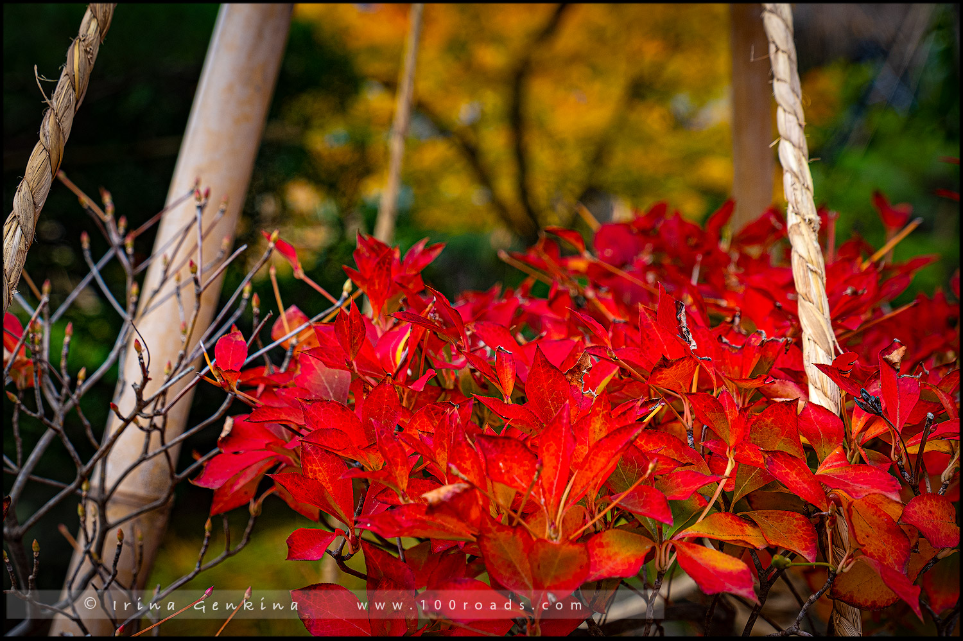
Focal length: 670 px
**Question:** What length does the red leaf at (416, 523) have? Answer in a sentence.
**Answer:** It comes to about 2.4 inches.

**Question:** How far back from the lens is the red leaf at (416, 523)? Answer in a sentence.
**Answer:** The camera is 13.4 inches from the red leaf at (416, 523).

